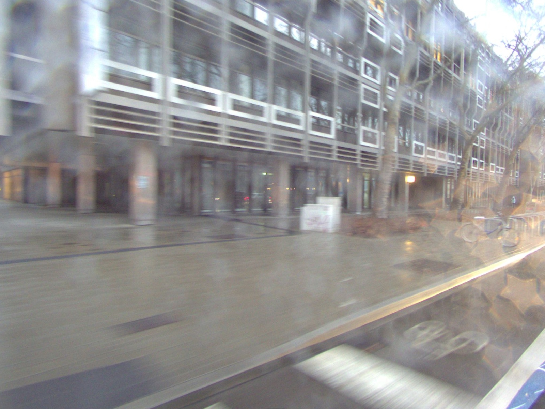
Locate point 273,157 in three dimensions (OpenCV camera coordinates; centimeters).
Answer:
(7, -244, 1822)

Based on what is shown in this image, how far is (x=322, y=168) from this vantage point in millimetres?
24712

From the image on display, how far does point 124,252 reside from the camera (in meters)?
7.68

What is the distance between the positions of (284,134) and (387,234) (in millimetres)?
6614

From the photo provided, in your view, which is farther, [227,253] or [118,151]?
[118,151]

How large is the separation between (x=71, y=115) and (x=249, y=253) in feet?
24.6

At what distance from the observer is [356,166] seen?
23087 mm

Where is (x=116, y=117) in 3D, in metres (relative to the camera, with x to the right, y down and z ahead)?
(-4.93, -2.66, 10.73)

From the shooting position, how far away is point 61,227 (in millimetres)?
11583

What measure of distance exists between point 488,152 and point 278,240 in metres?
44.3

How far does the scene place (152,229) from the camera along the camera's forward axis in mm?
11665

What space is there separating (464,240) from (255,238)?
23.3 ft

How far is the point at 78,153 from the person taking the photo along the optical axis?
60.2 ft

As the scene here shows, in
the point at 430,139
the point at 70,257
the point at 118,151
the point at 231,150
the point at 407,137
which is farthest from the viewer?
the point at 430,139

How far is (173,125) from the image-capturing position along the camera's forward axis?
13.1 metres

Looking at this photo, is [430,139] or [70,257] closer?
[70,257]

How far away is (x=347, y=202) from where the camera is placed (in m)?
26.8

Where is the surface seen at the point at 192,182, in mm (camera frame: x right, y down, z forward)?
(-4149, -1081, 17631)

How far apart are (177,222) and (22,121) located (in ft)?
25.4

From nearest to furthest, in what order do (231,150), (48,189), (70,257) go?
(70,257) < (231,150) < (48,189)

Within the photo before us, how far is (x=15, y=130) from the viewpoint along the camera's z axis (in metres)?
16.3

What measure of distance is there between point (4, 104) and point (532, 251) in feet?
53.3

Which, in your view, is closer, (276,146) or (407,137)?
(276,146)
